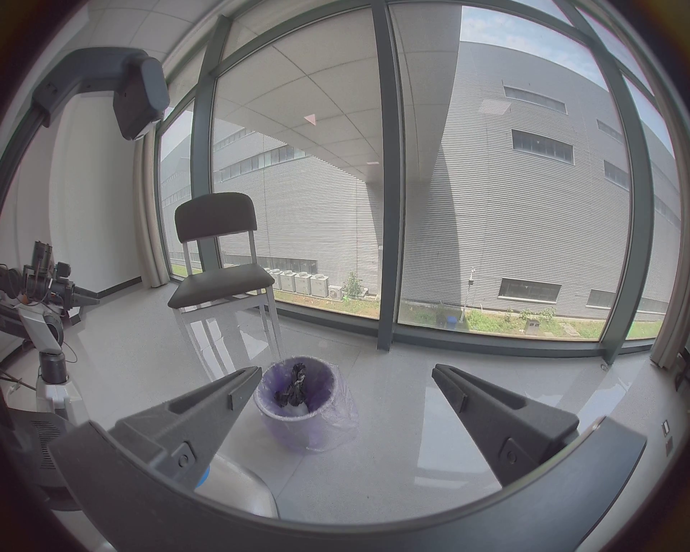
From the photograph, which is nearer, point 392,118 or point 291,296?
point 392,118

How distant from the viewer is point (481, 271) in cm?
74.3

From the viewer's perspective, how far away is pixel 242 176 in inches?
42.96

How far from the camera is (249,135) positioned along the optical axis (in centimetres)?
97.2

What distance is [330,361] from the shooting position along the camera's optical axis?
83.0 centimetres

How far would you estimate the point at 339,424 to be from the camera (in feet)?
1.235

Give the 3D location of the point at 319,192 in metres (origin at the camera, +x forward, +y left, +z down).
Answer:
(0.926, 0.129, -0.447)

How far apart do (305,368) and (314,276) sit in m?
0.663

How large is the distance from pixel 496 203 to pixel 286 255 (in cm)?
115.1

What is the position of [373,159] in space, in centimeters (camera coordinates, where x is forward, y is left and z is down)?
(77.2, -13.6, -54.7)

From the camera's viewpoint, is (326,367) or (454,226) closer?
(326,367)

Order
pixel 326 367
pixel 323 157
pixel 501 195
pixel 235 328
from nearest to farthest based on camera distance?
1. pixel 326 367
2. pixel 501 195
3. pixel 323 157
4. pixel 235 328

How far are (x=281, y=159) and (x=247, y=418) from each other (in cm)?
126.3

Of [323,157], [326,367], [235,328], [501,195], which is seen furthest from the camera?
[235,328]

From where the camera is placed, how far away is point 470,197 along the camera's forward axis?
0.672 meters

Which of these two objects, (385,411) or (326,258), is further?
(326,258)

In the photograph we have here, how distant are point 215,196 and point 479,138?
3.991 ft

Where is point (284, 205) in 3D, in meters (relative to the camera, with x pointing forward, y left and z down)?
(1.034, 0.354, -0.421)

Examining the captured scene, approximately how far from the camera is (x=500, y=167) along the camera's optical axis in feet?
1.881

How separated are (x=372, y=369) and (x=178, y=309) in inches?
30.60

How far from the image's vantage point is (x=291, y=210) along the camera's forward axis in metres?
1.024

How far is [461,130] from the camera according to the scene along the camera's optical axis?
1.922 feet

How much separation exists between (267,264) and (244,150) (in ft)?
2.654
